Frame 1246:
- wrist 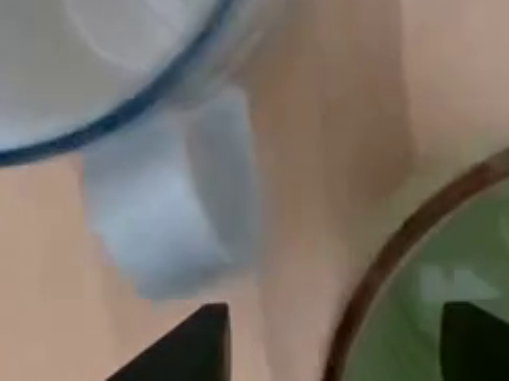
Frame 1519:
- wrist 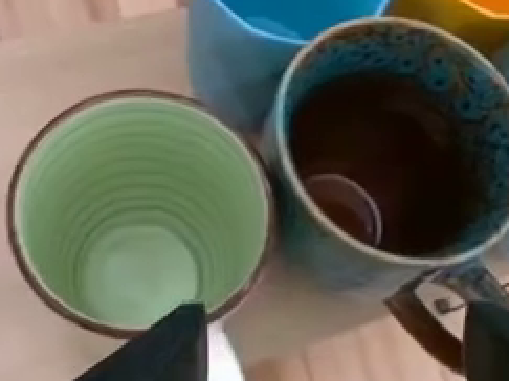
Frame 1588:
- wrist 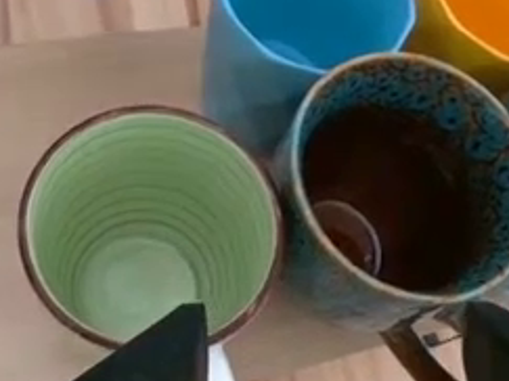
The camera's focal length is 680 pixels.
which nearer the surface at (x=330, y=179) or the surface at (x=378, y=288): surface at (x=378, y=288)
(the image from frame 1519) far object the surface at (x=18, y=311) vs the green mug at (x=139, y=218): surface at (x=18, y=311)
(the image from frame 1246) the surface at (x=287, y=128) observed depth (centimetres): 19.1
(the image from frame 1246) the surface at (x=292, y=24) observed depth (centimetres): 18.7
